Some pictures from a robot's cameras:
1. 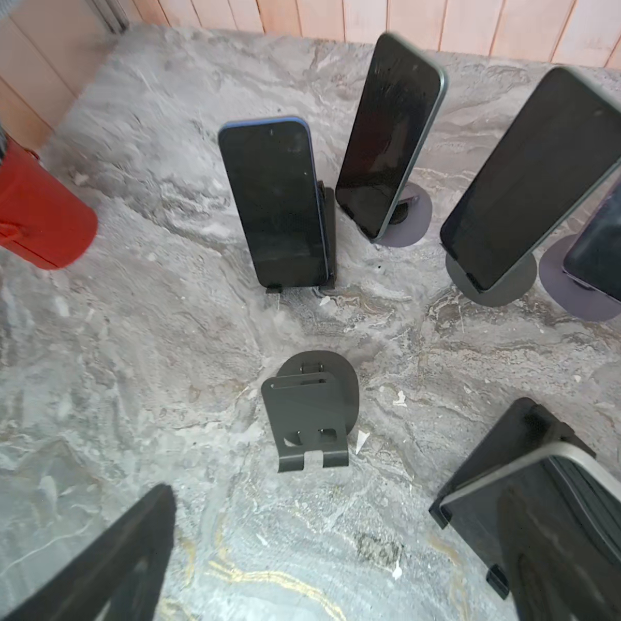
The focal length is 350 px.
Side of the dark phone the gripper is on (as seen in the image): left
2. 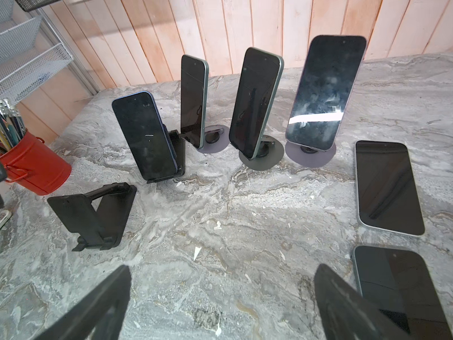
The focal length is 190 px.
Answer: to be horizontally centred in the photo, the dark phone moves right.
